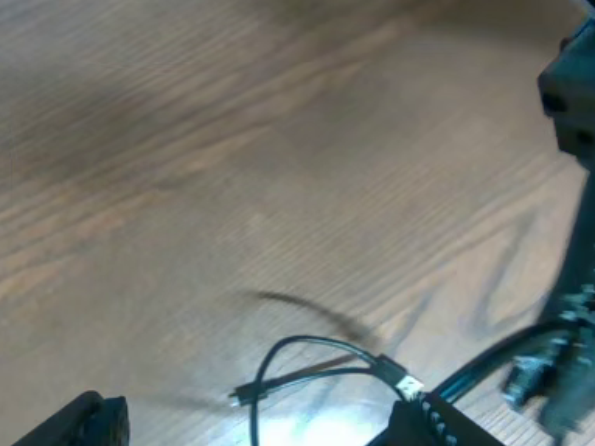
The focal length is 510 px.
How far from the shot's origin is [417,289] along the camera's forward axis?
39.6 centimetres

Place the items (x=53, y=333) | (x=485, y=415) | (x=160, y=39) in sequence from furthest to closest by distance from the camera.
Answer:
1. (x=160, y=39)
2. (x=485, y=415)
3. (x=53, y=333)

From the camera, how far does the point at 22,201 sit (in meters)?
0.366

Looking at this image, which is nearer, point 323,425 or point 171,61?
point 323,425

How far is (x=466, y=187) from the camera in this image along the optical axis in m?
0.420

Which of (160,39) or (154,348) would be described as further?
(160,39)

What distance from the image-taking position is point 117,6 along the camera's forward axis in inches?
16.12

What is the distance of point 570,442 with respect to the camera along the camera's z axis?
388 millimetres

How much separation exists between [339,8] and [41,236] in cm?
30.6

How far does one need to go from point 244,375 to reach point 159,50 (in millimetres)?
265

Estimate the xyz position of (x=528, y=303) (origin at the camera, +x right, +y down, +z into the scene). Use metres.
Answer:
(0.181, 0.064, 0.407)

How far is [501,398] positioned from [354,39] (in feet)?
1.016

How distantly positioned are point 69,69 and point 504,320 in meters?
0.395

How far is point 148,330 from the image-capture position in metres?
0.360

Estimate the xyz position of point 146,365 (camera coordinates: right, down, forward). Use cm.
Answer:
(-10.9, 10.3, 35.4)

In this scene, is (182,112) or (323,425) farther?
(182,112)

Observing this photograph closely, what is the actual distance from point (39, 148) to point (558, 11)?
45.7 cm

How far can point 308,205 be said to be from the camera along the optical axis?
0.397m

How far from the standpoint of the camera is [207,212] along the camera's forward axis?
38.5cm

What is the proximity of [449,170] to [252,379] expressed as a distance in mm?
229

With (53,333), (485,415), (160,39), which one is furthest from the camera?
(160,39)

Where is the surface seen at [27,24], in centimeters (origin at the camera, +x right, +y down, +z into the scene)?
(-21.8, -16.0, 39.5)

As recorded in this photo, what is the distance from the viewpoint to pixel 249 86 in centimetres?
41.1
